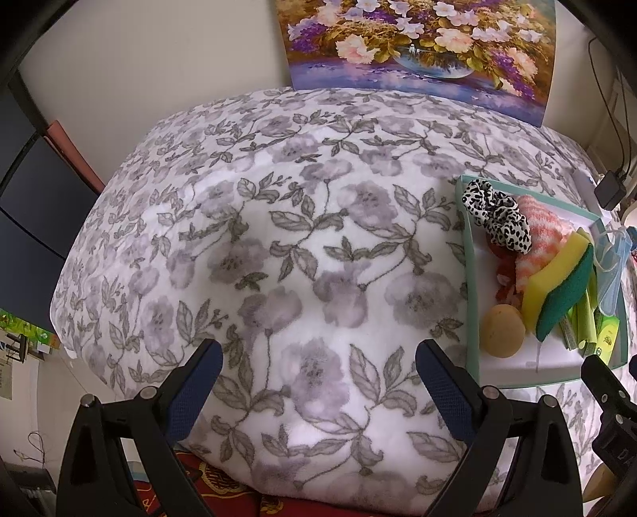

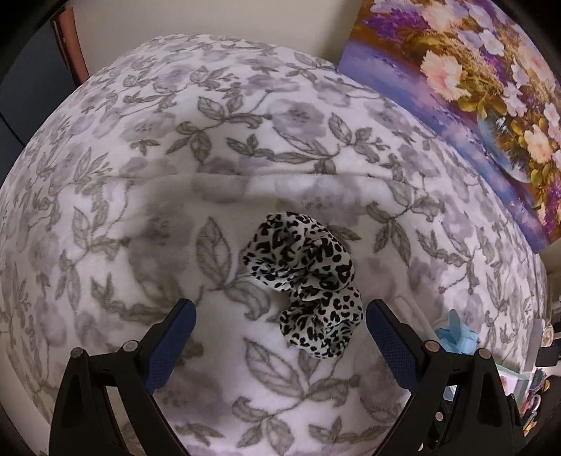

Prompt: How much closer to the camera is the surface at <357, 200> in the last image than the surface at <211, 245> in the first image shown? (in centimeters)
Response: 10.9 cm.

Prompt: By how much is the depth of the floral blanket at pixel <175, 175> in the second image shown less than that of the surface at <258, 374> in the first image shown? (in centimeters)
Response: 5.3 cm.

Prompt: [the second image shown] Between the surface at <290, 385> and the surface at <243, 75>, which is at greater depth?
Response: The surface at <243, 75>.

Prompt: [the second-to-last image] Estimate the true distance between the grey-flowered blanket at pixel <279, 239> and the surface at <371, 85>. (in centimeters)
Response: Around 41.6 cm.

